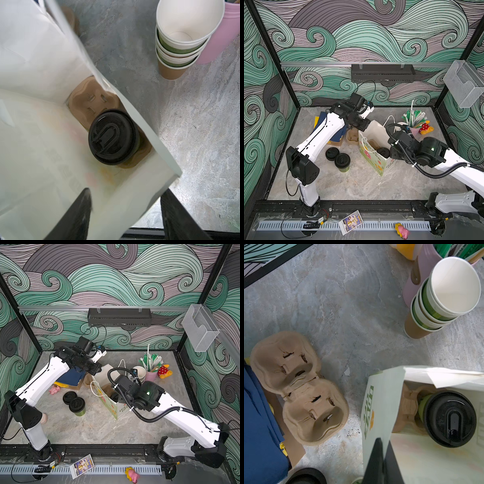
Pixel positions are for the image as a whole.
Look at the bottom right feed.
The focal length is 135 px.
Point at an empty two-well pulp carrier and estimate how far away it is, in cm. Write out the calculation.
Location: (299, 389)
Edge pixels: (268, 337), (331, 436)
Size in pixels = √((331 − 268)² + (436 − 337)²) = 117 px
Physical size ≈ 21.6 cm
Depth = focal length × physical size ÷ size in pixels = 135 × 21.6 ÷ 117 = 24.9 cm
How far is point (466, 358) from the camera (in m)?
0.393
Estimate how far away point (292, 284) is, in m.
0.346
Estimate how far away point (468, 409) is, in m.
0.220
